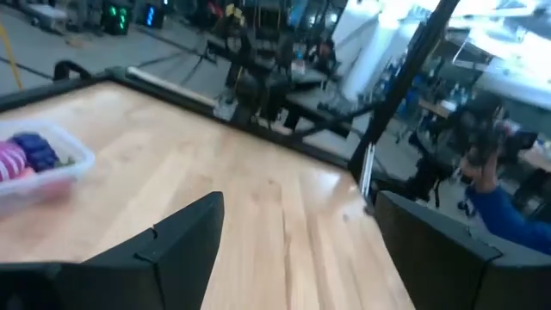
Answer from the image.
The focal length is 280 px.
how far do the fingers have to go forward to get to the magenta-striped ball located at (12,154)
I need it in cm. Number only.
18.9
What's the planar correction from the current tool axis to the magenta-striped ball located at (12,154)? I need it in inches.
11.9 left and 1.8 down
